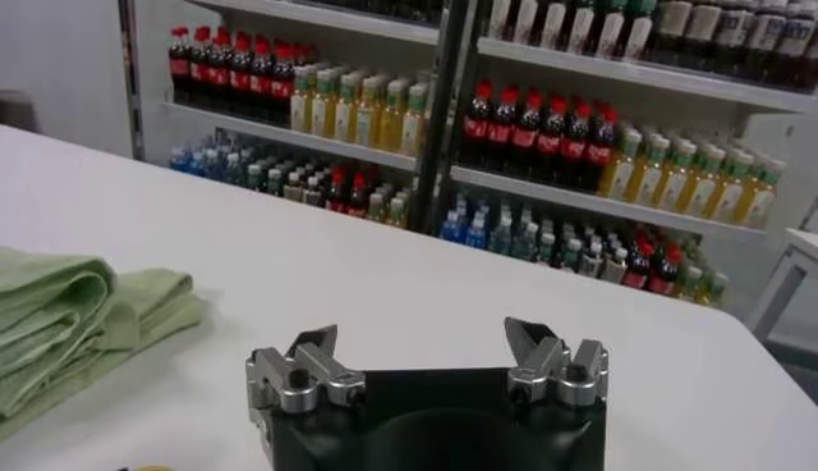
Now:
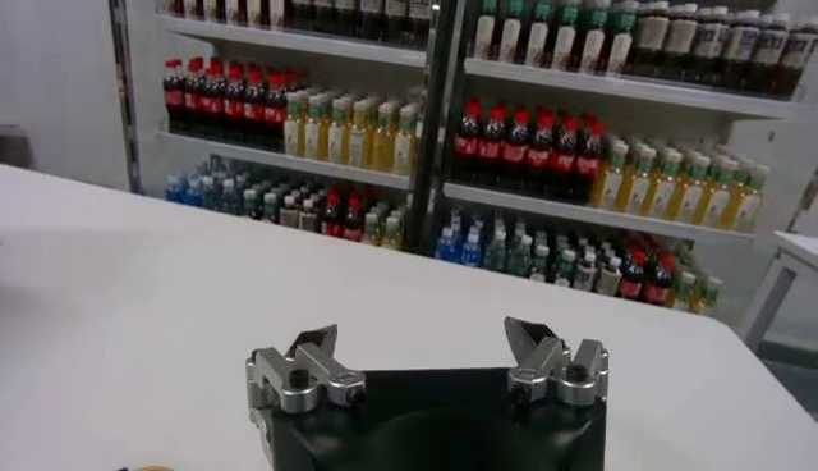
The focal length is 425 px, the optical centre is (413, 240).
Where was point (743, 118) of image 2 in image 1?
[760, 111]
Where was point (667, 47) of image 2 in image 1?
[688, 34]
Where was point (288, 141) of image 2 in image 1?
[294, 117]
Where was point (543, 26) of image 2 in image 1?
[561, 6]
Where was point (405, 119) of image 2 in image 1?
[415, 99]
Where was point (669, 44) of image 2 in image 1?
[690, 30]
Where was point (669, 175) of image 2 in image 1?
[681, 167]
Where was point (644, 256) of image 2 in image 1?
[651, 249]
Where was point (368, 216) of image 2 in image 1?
[373, 197]
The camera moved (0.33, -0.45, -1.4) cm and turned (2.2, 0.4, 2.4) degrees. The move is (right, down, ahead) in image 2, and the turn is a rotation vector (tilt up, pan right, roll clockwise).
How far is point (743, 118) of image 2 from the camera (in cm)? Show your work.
In image 1: (760, 111)
Lens distortion: small
Corrected for the turn = (760, 111) rotated by (-2.2, -0.4, -2.4) degrees = (746, 115)
Shift in x = 746 - 743 = 3 px, too small to triangulate
Estimated depth ~ 137.4 cm
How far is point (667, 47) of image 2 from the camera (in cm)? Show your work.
In image 1: (688, 34)
Lens distortion: small
Corrected for the turn = (688, 34) rotated by (-2.2, -0.4, -2.4) degrees = (671, 44)
Shift in x = 671 - 667 = 4 px, too small to triangulate
Estimated depth ~ 111.0 cm
